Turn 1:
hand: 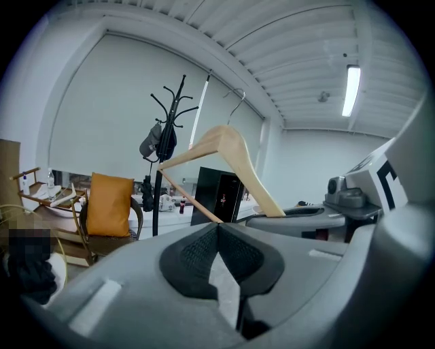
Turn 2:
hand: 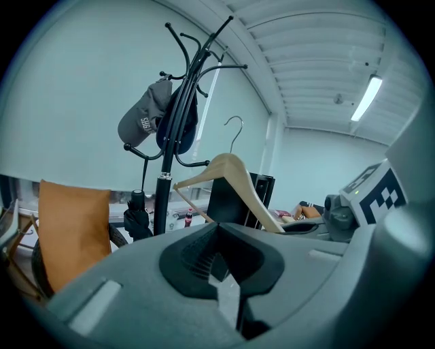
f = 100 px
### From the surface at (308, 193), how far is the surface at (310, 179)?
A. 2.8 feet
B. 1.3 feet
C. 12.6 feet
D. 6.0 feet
B.

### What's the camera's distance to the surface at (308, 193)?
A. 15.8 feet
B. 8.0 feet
B.

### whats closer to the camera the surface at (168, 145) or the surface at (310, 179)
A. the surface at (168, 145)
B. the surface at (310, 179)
A.

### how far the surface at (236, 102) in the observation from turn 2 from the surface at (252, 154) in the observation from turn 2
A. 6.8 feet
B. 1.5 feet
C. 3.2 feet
C.

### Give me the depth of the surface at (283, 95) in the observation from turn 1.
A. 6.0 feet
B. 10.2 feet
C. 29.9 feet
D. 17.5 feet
A.

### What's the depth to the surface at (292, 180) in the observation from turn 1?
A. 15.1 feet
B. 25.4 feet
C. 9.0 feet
C.

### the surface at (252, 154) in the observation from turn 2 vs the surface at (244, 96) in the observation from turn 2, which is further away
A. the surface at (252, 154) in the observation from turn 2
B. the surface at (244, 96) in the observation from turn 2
A.

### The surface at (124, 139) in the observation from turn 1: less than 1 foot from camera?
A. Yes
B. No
B.

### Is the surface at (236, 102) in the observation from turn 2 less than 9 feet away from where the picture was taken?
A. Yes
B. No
A.

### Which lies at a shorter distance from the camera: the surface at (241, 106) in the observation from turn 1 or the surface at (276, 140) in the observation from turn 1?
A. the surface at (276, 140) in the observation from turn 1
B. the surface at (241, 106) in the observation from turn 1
B.

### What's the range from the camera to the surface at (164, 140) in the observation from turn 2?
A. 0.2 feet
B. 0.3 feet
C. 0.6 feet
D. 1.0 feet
D.

